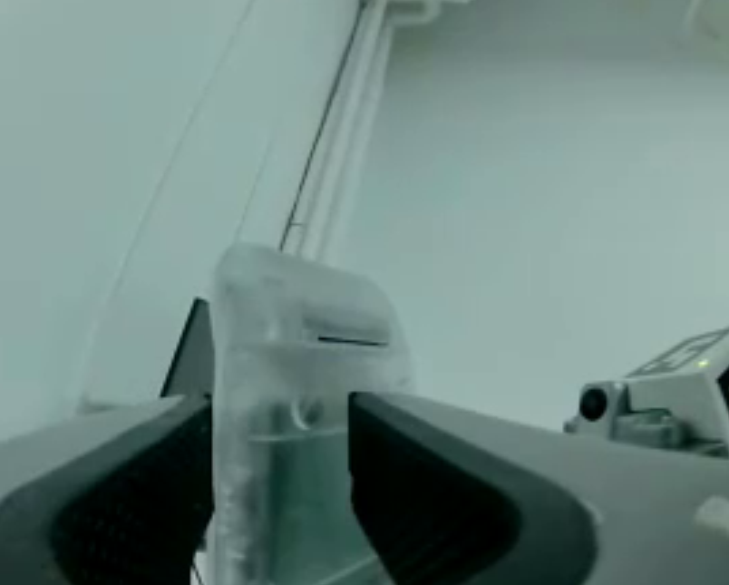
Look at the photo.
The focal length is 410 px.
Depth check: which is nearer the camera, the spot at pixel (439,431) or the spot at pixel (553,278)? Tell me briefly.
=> That's the spot at pixel (439,431).
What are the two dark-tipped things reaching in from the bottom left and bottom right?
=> Gripper fingers
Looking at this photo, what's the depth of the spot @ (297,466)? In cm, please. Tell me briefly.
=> Somewhere near 13 centimeters.
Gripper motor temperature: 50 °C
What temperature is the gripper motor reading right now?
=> The gripper motor is reading 50 °C.
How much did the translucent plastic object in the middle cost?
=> Can't tell from the photo.
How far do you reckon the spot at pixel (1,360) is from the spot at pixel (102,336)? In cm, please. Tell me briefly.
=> Roughly 18 centimeters.
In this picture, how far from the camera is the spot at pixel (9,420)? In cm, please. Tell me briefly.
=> It's 45 centimeters away.
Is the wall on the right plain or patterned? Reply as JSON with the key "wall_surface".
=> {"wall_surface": "plain"}
